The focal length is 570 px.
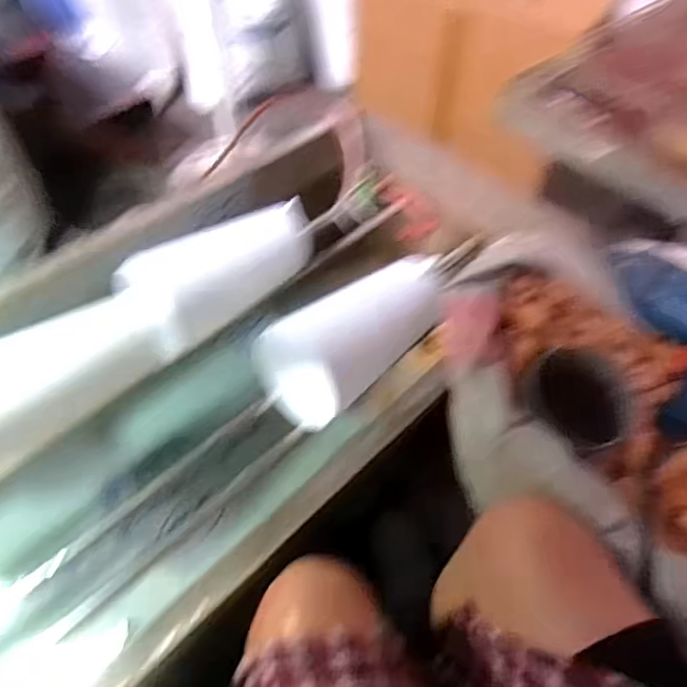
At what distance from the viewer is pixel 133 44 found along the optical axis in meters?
1.715

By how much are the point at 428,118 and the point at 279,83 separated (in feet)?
3.415

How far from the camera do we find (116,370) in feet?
2.464

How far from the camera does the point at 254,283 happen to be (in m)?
0.772

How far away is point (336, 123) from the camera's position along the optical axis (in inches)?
36.78

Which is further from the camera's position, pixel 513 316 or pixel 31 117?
pixel 31 117

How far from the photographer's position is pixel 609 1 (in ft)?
3.457

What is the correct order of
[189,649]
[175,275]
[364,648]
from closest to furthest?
[364,648] → [189,649] → [175,275]

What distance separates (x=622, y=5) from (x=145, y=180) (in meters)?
1.234

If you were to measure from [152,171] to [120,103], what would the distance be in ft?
0.627

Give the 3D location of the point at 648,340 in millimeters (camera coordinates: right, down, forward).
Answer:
(336, -3, 630)

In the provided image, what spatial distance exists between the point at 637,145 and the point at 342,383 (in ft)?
1.576

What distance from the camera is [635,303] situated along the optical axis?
627 millimetres

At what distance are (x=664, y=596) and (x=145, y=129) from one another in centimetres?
165.0

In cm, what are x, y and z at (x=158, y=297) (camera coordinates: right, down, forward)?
(-24.5, -6.1, 75.6)

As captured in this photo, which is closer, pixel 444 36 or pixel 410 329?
pixel 410 329

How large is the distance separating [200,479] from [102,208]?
3.399 feet

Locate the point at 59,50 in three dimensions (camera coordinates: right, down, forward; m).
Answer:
(-0.791, -0.816, 1.588)

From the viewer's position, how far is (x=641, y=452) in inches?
21.56

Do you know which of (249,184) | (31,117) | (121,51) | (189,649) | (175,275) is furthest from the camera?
(121,51)

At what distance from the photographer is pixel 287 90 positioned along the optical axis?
79.01 inches

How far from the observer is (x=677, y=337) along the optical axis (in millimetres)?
607

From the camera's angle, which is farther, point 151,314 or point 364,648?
point 151,314
